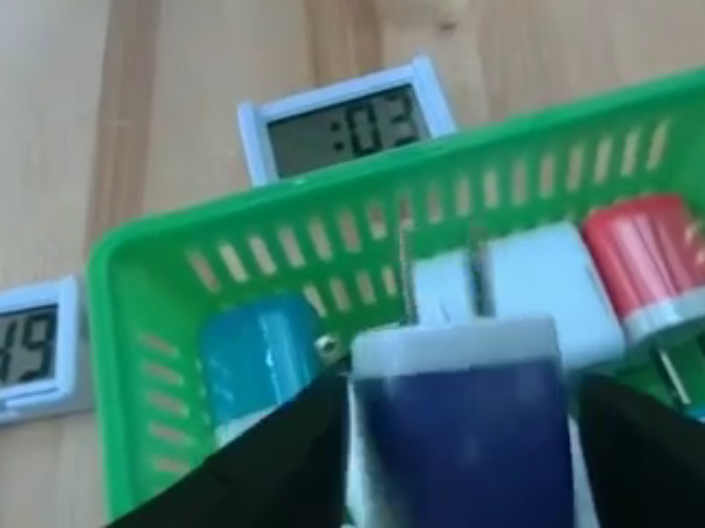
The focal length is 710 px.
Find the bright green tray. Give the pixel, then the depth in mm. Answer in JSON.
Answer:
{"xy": [422, 173], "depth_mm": 156}

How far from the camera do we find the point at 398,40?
24.2 centimetres

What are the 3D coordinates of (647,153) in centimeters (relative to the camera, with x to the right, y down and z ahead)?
(7.1, -2.6, 16.4)

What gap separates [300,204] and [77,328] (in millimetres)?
79

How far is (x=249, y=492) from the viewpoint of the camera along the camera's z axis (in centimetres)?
6.8

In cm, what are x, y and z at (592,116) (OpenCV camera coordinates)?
(5.3, -3.3, 15.4)

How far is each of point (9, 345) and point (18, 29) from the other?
0.13 meters

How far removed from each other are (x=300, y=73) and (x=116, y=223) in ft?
0.26

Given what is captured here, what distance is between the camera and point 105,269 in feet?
0.50

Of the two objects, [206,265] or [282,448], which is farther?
[206,265]

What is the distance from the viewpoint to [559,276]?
16.4cm

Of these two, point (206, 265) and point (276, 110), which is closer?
point (206, 265)

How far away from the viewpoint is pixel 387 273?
17.5cm

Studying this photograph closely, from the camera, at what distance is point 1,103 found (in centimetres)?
25.4

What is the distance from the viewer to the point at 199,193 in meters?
0.23

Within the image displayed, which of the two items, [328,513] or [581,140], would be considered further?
[581,140]

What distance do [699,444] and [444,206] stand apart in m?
0.10

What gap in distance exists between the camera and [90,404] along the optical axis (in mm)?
195
